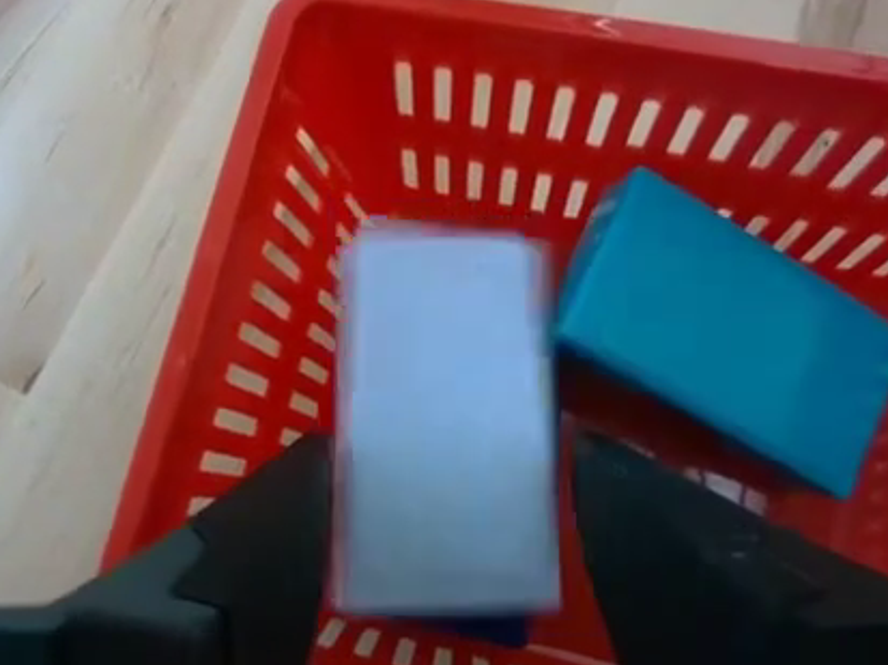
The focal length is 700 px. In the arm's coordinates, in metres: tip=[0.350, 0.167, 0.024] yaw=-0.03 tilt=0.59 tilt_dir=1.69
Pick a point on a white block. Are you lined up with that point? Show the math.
White block: at (448, 418)
Spot straight below the gripper: (457, 459)
Offset right in the image ≈ -0.001 m
Offset up in the image ≈ 0.005 m
Image right, in the arm's axes = (cos(yaw), sin(yaw)) = (cos(-0.03), sin(-0.03)) = (1.000, -0.030)
Image up, in the arm's axes = (-sin(yaw), cos(yaw)) = (0.030, 1.000)
Move = offset right × image right + offset up × image up = -0.001 × (1.000, -0.030) + 0.005 × (0.030, 1.000) = (-0.001, 0.005) m
Goal = tip + move = (0.350, 0.167) + (-0.001, 0.005) = (0.349, 0.172) m
Length of the move = √((-0.001)² + 0.005²) = 0.005 m
Lined up (within 0.02 m)? 0.005 < 0.02, so yes
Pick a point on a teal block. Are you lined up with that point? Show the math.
Teal block: at (732, 332)
Spot straight below the gripper: (457, 459)
Offset right in the image ≈ 0.047 m
Offset up in the image ≈ 0.021 m
Image right, in the arm's axes = (cos(yaw), sin(yaw)) = (cos(-0.03), sin(-0.03)) = (1.000, -0.030)
Image up, in the arm's axes = (-sin(yaw), cos(yaw)) = (0.030, 1.000)
Move = offset right × image right + offset up × image up = 0.047 × (1.000, -0.030) + 0.021 × (0.030, 1.000) = (0.048, 0.020) m
Goal = tip + move = (0.350, 0.167) + (0.048, 0.020) = (0.398, 0.187) m
Length of the move = √(0.048² + 0.020²) = 0.052 m
Lined up (within 0.02 m)? 0.052 ≥ 0.02, so no
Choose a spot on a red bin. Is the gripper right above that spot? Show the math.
Red bin: at (237, 375)
Spot straight below the gripper: (457, 459)
Offset right in the image ≈ -0.035 m
Offset up in the image ≈ 0.013 m
Image right, in the arm's axes = (cos(yaw), sin(yaw)) = (cos(-0.03), sin(-0.03)) = (1.000, -0.030)
Image up, in the arm's axes = (-sin(yaw), cos(yaw)) = (0.030, 1.000)
Move = offset right × image right + offset up × image up = -0.035 × (1.000, -0.030) + 0.013 × (0.030, 1.000) = (-0.035, 0.014) m
Goal = tip + move = (0.350, 0.167) + (-0.035, 0.014) = (0.315, 0.181) m
Length of the move = √((-0.035)² + 0.014²) = 0.038 m
Lined up (within 0.02 m)? 0.038 ≥ 0.02, so no
